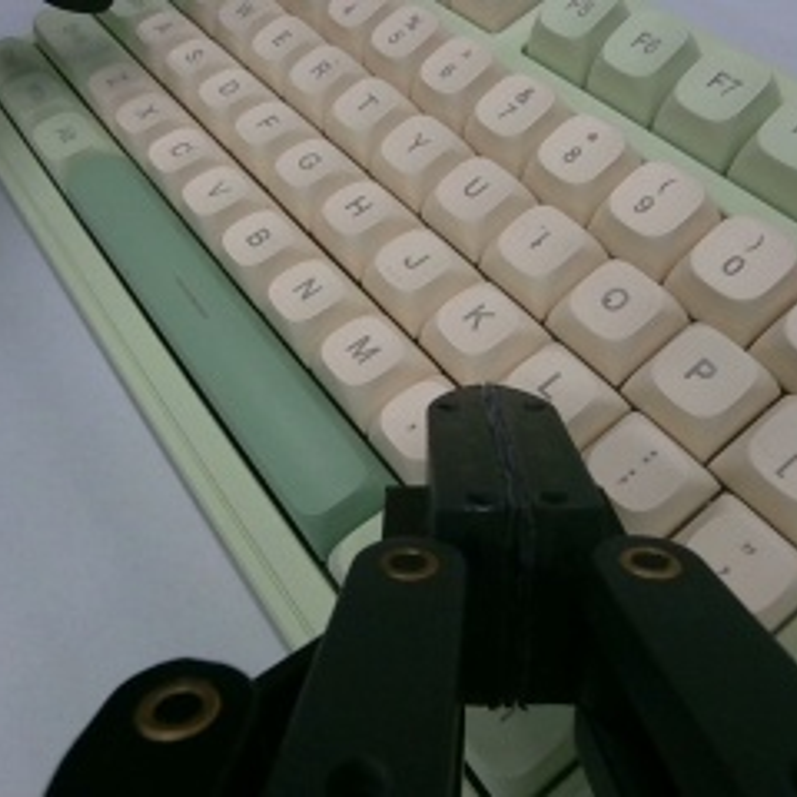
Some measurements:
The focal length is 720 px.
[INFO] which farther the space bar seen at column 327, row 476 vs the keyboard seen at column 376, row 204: keyboard
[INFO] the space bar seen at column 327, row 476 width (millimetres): 16
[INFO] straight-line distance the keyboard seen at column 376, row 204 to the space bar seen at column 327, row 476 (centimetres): 6
